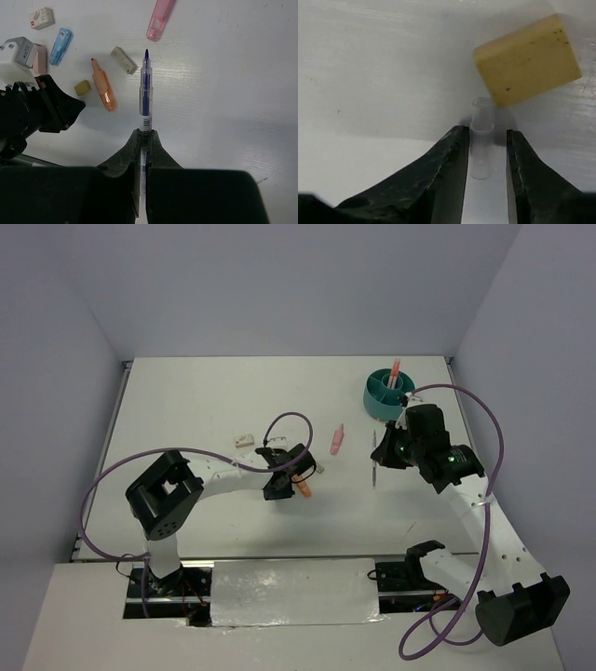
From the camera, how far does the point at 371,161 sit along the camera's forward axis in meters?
0.16

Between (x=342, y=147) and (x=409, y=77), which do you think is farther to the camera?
(x=342, y=147)

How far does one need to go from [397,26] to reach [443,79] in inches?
1.01

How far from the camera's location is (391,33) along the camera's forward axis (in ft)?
0.44

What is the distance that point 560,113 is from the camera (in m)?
0.14

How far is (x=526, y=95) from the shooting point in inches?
4.98

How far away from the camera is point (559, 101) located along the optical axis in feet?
0.45

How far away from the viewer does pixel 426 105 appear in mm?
147

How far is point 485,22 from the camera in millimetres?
128

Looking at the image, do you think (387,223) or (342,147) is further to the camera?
(342,147)

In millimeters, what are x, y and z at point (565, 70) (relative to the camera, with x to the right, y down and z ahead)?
(40, -14, 120)

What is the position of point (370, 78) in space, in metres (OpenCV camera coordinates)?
(-0.029, -0.013, 0.145)

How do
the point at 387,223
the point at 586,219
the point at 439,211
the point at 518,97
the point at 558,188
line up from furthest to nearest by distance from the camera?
the point at 518,97 > the point at 439,211 > the point at 558,188 > the point at 387,223 > the point at 586,219

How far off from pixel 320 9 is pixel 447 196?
78mm

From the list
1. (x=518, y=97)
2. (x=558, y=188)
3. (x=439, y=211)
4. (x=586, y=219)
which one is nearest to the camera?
(x=586, y=219)

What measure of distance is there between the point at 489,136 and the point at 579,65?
45mm

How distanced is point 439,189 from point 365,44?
6.4 cm

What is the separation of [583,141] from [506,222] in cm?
5.5

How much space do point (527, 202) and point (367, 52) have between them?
8.9 cm

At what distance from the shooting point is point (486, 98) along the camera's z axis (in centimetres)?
14.2

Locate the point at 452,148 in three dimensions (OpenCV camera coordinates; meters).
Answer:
(0.002, 0.012, 0.124)

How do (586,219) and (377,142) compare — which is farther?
(377,142)

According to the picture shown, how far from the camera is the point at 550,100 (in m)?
0.14
